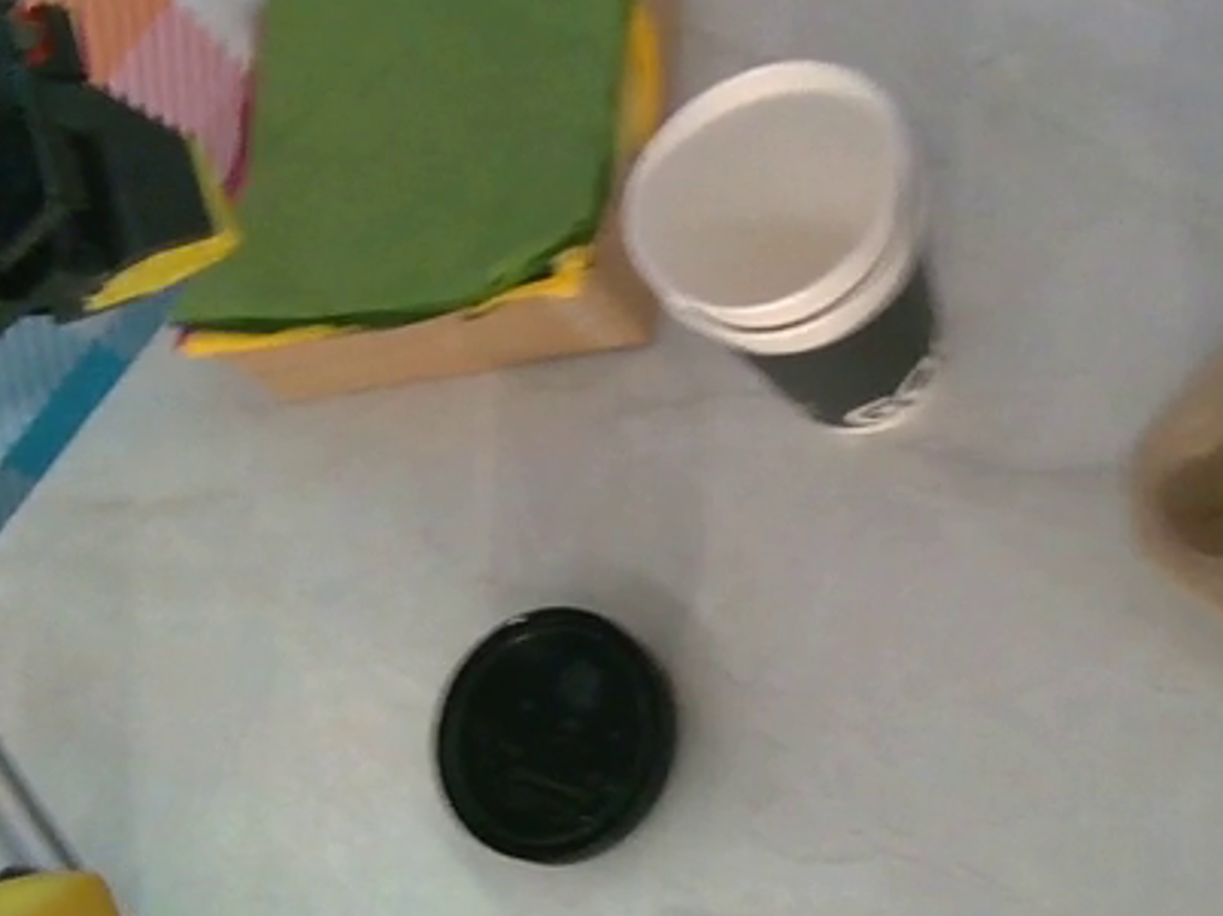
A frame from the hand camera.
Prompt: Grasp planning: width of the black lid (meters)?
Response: 0.090

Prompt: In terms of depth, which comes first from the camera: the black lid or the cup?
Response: cup

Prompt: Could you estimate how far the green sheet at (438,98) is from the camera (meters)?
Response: 0.530

